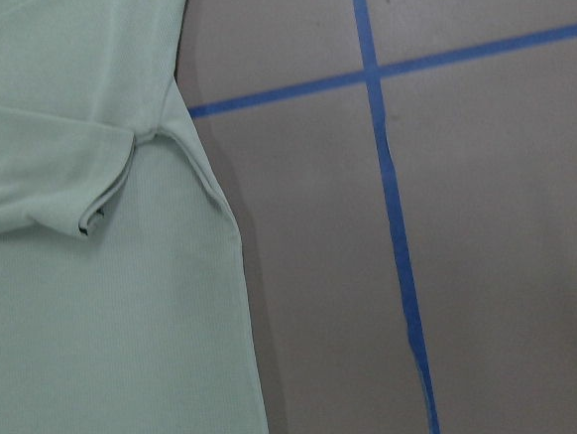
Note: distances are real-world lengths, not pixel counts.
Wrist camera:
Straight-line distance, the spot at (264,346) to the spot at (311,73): 20 centimeters.
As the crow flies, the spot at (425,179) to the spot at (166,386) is 23 centimeters.
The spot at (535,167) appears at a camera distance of 30 centimeters.
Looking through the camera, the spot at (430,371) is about 29 centimeters away.
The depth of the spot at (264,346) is 31 centimeters.
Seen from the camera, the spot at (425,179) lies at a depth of 31 centimeters.
